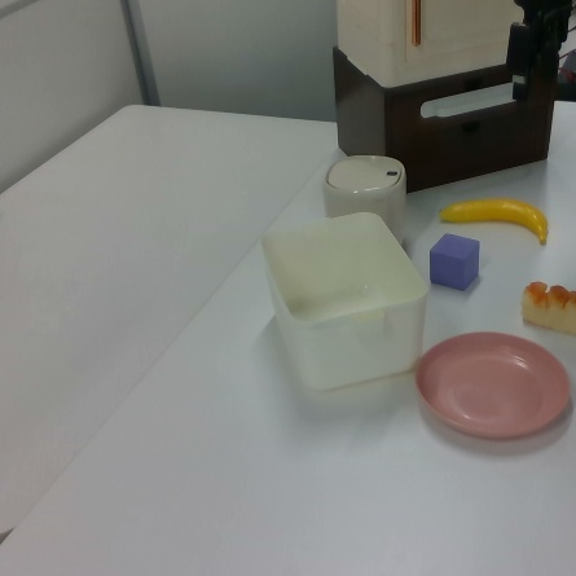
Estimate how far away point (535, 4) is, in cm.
99.7
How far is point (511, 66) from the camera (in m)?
1.02
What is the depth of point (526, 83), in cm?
104.6
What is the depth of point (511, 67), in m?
1.02
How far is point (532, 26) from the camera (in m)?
1.01
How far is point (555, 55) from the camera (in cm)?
109.8
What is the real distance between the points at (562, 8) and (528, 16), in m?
0.04
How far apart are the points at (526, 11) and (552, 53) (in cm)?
11.3
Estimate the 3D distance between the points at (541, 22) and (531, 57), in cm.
4.5
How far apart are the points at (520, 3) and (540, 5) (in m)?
0.03
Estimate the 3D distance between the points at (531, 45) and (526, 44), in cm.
4.7
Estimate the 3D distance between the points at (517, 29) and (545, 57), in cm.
13.1
